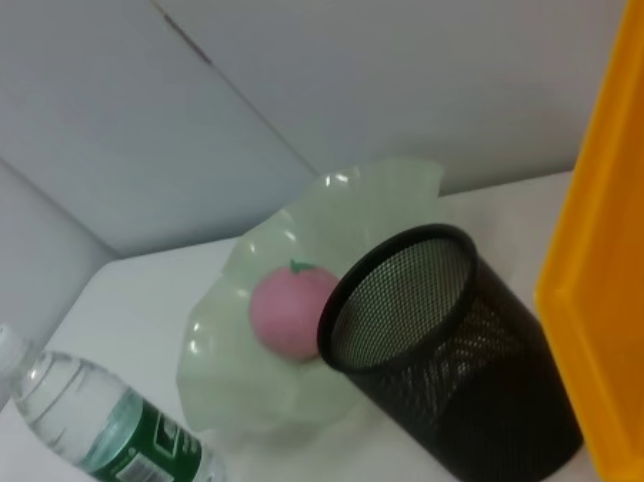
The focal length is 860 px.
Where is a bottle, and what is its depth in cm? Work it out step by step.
Pixel: (110, 432)
Edge pixels: (72, 465), (127, 385)
Size in the image = √((127 - 72)² + (465 - 385)²) = 97 px
True size ≈ 5.8 cm
Distance = focal length · true size / size in the image = 860 · 5.8 / 97 = 51.4 cm
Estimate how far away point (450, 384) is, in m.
0.363
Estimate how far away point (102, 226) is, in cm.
97.6
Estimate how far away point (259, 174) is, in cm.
71.5
